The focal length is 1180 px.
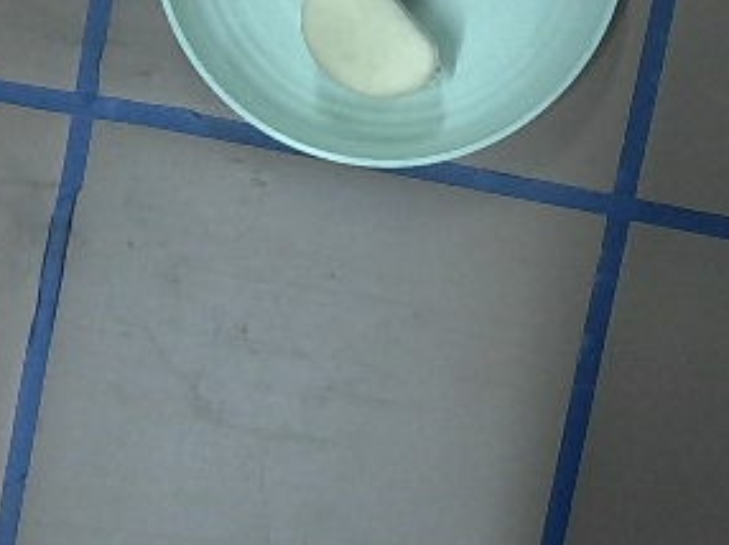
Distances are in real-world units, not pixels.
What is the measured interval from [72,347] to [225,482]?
92 mm

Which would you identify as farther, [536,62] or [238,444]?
[238,444]

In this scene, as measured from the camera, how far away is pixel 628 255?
514 millimetres

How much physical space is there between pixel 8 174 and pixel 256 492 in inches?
7.14

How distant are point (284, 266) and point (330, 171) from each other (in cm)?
4.7

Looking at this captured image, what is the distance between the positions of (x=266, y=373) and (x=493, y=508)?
117 mm

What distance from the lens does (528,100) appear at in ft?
1.604

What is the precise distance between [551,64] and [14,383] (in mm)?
280

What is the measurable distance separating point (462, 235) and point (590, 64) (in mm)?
94

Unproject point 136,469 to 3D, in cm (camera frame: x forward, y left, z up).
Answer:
(54.9, 10.2, -8.8)

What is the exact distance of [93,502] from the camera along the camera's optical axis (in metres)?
0.553

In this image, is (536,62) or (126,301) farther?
(126,301)

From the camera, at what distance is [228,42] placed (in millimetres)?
509

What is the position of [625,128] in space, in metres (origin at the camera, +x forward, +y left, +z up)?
(0.507, -0.114, 0.063)

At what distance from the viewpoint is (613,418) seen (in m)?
0.524

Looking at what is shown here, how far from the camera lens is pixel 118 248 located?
21.13 inches

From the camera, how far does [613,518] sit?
1.737 feet

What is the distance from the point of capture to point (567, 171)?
51.2cm

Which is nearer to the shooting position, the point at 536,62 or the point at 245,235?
the point at 536,62

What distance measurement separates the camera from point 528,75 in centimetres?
49.6

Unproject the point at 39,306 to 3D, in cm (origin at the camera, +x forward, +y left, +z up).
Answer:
(54.4, 14.6, -1.5)
